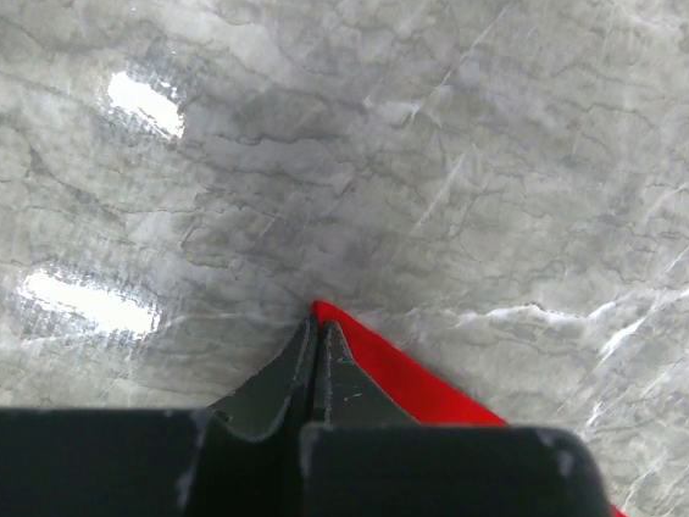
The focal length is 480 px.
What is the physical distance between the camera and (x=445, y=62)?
141mm

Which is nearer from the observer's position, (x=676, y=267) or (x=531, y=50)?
(x=531, y=50)

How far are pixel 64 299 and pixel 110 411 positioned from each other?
0.388 ft

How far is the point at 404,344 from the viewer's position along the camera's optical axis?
0.528ft

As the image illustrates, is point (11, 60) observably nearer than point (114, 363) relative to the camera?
Yes

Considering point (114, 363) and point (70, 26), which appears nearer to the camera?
point (70, 26)

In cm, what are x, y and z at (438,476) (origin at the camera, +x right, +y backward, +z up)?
(0.6, -3.1, -1.4)

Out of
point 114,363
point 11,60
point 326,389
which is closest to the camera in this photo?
point 326,389

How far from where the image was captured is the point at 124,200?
0.131 meters

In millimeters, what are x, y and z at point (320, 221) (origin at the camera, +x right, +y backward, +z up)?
(-7, -145, 11)

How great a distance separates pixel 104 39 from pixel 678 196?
0.622ft

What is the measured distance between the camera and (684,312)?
184mm

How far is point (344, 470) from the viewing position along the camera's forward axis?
31mm

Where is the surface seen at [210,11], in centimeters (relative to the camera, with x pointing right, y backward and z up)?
(-3.5, -12.5, 6.4)

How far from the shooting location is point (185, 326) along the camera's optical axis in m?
0.144

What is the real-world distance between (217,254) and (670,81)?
0.156 m

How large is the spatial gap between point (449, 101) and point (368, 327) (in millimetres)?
74

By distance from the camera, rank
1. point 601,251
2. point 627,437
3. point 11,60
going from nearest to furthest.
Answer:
1. point 11,60
2. point 601,251
3. point 627,437

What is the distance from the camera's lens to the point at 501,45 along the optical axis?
14.3 cm

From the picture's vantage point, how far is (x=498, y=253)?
16.0 centimetres

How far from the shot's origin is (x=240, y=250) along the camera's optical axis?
14.2 cm

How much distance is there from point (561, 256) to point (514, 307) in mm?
24
